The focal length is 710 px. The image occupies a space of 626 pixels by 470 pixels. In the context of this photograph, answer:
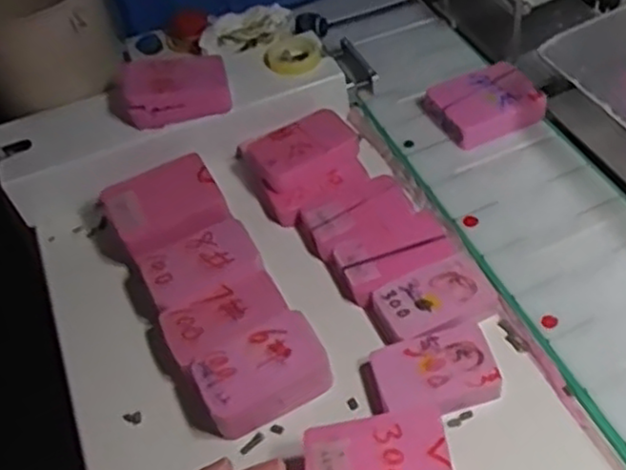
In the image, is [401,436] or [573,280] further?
[573,280]

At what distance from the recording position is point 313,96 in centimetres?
56.1

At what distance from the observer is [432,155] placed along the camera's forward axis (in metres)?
0.53

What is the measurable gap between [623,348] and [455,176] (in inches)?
7.03

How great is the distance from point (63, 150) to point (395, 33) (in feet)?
0.99

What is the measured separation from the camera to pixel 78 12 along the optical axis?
0.54m

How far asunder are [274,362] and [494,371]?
0.407ft

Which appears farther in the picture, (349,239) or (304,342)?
(349,239)

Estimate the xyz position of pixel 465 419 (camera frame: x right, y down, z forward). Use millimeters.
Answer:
(86, 105, 392)

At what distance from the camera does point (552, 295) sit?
429mm

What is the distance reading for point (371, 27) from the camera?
673mm

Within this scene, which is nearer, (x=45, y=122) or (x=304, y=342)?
(x=304, y=342)

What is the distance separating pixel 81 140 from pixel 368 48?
0.25m

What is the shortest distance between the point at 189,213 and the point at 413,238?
15.1 cm

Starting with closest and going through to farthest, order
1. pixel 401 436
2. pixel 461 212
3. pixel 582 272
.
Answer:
pixel 401 436, pixel 582 272, pixel 461 212

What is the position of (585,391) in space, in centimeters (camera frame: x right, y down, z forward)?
(15.4, 8.9, 38.4)

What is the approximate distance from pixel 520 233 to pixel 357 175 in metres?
0.12

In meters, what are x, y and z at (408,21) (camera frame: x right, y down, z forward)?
(0.091, -0.201, 0.667)

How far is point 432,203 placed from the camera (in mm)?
506

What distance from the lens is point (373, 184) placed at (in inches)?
19.96

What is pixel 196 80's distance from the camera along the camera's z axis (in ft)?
1.76

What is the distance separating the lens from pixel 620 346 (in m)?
0.40

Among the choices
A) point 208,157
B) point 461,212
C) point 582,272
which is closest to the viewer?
point 582,272
